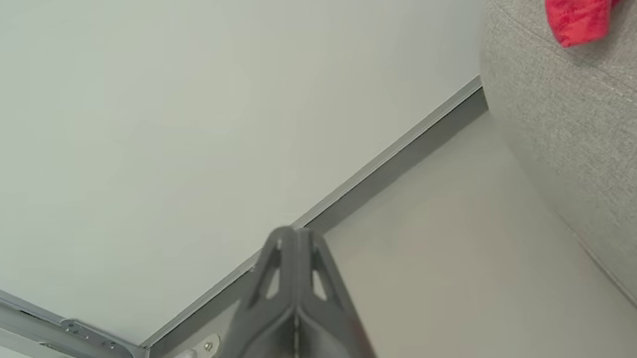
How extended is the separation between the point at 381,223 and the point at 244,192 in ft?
0.748

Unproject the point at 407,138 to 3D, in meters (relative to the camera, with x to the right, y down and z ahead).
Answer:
(0.137, -0.062, 0.714)

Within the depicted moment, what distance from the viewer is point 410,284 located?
632 millimetres

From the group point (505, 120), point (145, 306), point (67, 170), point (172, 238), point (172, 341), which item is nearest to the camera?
point (505, 120)

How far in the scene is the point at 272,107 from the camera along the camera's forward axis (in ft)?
2.099

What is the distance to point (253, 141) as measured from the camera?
0.664 metres

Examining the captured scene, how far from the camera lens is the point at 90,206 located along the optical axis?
667 millimetres

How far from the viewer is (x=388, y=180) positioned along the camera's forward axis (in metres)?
0.790

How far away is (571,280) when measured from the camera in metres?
0.499

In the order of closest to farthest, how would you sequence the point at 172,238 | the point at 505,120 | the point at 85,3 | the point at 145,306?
the point at 505,120 → the point at 85,3 → the point at 172,238 → the point at 145,306

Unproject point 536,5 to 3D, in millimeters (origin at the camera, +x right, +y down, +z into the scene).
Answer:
(133, -107, 292)

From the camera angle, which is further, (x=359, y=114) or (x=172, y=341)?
(x=172, y=341)

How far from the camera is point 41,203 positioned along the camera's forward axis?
64.5cm

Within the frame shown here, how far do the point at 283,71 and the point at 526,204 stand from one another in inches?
14.08

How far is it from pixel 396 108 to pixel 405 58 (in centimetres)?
7.5

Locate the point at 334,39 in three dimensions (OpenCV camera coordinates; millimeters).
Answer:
(20, -182, 604)

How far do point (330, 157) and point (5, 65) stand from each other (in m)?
0.456

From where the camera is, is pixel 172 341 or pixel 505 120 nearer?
pixel 505 120

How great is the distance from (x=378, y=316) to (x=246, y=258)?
0.885 ft

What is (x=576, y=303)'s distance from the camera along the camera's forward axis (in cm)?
48.2

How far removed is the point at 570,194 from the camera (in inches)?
11.70

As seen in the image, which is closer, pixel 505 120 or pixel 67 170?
pixel 505 120

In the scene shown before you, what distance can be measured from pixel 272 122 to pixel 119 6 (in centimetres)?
24.6
